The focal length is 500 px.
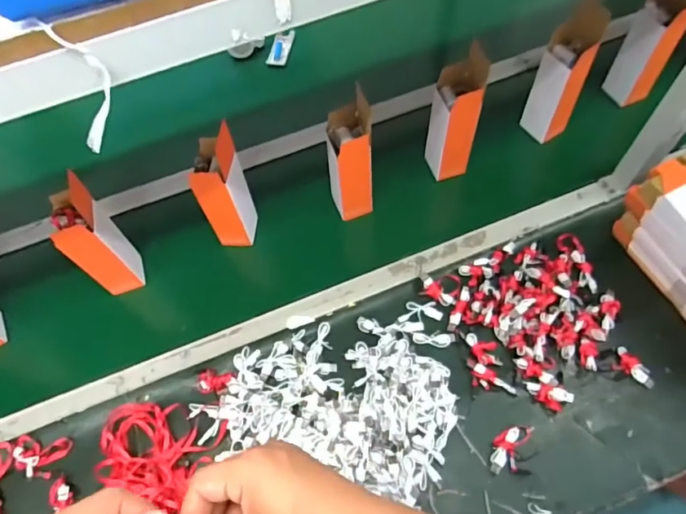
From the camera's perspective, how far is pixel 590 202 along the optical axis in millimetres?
877

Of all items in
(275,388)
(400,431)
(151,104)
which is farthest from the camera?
(151,104)

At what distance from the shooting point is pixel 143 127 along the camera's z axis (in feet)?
3.713

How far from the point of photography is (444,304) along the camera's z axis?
31.62 inches

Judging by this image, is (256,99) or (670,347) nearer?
(670,347)

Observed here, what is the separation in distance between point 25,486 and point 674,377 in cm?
96.2

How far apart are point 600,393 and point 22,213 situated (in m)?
1.182

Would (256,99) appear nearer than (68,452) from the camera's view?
No

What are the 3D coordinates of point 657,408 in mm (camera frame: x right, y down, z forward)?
(452, 218, 708)

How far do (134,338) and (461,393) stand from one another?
70.9cm

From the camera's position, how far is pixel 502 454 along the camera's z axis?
0.673 m

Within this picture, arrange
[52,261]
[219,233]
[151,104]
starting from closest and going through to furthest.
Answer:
[219,233] → [52,261] → [151,104]

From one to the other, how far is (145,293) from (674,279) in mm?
954

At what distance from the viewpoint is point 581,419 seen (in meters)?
0.701

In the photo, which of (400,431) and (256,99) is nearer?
(400,431)

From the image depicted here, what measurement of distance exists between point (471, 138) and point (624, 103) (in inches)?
14.84

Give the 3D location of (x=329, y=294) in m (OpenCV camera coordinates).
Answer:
(-0.023, 0.063, 0.835)

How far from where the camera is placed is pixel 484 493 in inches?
26.31

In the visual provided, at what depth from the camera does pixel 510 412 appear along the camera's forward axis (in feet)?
2.359

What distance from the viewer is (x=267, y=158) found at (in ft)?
3.147

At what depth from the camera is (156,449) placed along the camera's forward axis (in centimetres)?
71.9

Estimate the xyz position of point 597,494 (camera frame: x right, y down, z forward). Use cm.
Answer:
(33.6, 31.4, 65.0)

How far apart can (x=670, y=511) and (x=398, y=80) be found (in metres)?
1.368
